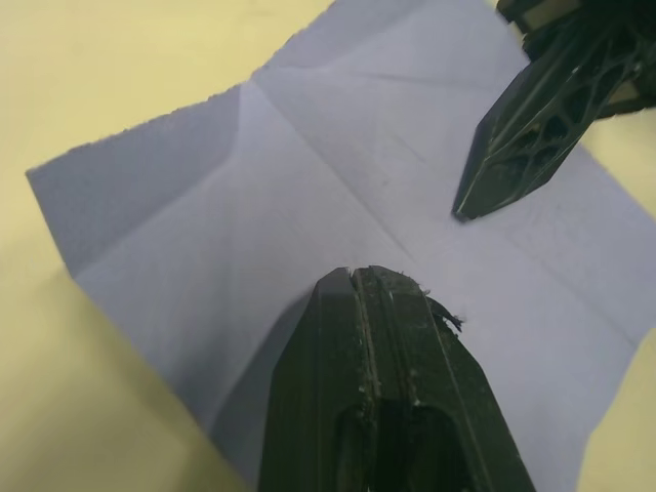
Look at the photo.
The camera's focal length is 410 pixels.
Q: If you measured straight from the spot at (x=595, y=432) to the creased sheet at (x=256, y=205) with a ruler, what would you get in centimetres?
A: About 11.1 cm, straight-line.
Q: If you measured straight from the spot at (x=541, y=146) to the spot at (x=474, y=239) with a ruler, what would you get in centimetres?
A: About 3.4 cm, straight-line.
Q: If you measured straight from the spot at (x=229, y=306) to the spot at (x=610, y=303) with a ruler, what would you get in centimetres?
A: About 11.6 cm, straight-line.
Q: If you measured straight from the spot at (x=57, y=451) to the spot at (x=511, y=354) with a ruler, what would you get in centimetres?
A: About 11.0 cm, straight-line.
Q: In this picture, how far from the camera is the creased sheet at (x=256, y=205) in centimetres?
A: I'd estimate 10.6 cm.
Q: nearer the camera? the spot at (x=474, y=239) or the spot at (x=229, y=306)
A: The spot at (x=229, y=306), it seems.
